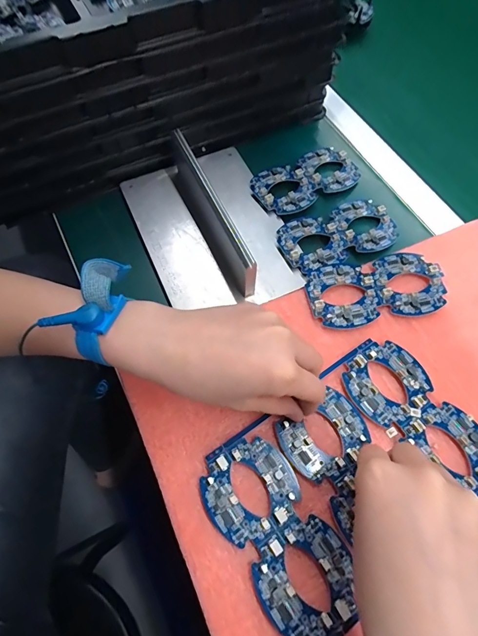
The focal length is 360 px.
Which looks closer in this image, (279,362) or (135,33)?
(279,362)

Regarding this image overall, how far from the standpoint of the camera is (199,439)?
0.29 m

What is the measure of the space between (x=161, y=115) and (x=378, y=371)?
1.075 ft

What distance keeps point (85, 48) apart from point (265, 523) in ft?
1.30

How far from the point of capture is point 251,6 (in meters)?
0.33

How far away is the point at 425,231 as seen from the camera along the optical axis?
39.2cm

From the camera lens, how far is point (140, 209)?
1.310 ft

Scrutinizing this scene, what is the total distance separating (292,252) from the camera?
1.170 feet

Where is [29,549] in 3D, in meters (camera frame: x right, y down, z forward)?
(-0.217, 0.240, 0.378)

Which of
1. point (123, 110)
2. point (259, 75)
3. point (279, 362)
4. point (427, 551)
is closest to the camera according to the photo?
point (427, 551)

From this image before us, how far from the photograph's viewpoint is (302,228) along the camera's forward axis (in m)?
0.38

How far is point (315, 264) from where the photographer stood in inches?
14.00

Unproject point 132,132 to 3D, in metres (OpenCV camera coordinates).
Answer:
(-0.109, -0.190, 0.372)

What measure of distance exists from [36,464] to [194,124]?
393mm

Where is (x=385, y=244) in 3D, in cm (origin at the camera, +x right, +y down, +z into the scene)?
(15.1, -7.7, 37.7)

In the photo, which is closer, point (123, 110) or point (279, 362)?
point (279, 362)

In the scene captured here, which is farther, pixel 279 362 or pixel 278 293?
pixel 278 293

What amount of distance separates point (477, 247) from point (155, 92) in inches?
13.86

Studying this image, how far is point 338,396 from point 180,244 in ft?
0.70

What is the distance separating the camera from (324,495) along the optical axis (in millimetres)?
272

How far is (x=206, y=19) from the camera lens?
320mm

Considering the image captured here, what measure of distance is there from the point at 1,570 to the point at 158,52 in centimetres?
52.3

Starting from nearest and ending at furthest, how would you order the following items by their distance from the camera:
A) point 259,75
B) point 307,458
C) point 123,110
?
point 307,458 < point 123,110 < point 259,75
